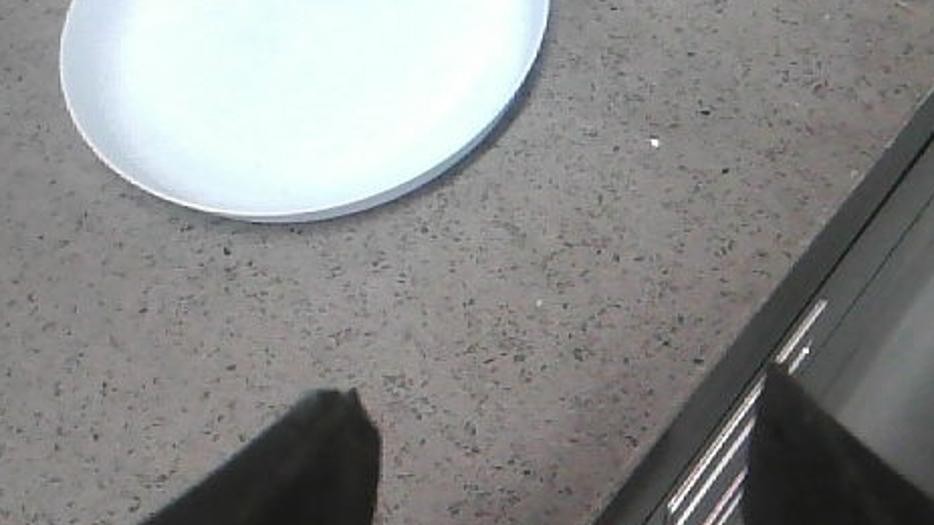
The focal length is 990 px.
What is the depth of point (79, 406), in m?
0.322
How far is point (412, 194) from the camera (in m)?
0.352
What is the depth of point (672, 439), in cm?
32.3
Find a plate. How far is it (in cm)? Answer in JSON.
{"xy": [309, 27], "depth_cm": 39.0}
